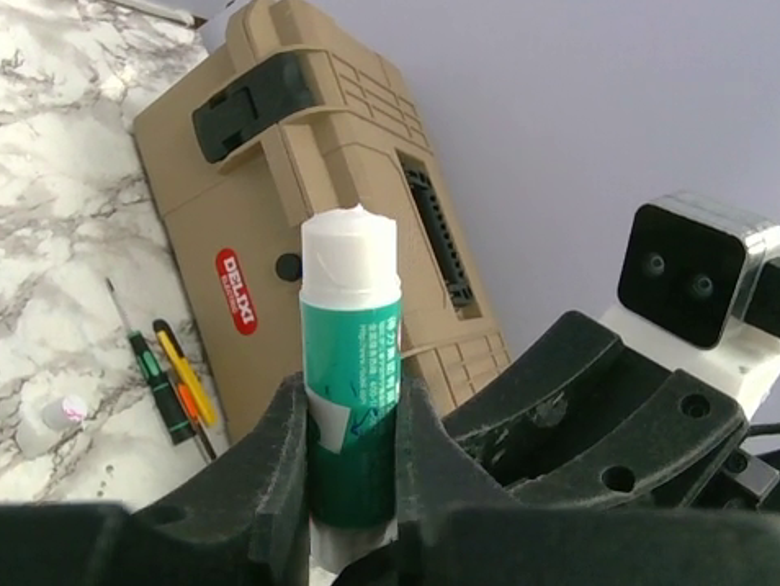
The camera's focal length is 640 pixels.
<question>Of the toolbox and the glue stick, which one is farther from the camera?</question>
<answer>toolbox</answer>
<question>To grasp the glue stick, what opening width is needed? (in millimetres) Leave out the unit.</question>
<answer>18</answer>
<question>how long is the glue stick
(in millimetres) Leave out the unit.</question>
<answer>70</answer>
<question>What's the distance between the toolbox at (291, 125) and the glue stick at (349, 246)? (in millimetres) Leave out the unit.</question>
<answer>421</answer>
